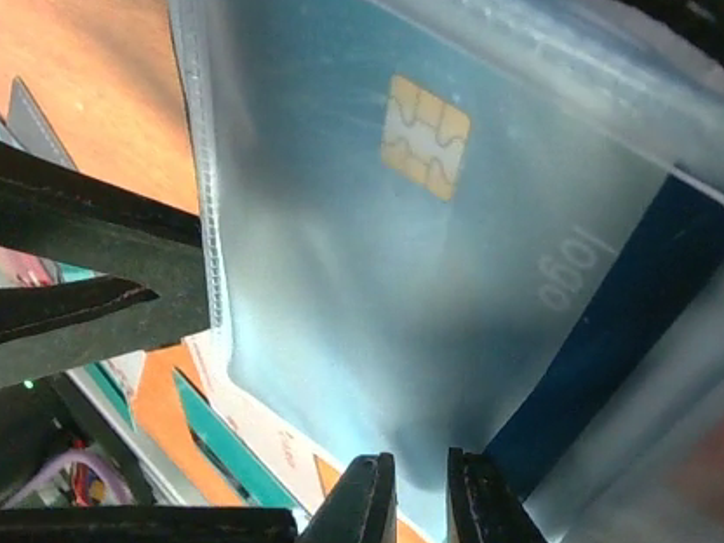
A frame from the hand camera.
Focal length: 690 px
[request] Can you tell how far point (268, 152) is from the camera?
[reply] 8.2 centimeters.
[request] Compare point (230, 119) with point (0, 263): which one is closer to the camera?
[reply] Point (230, 119).
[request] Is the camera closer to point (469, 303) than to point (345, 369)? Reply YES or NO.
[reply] YES.
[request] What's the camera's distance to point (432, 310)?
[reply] 7.8 centimeters.
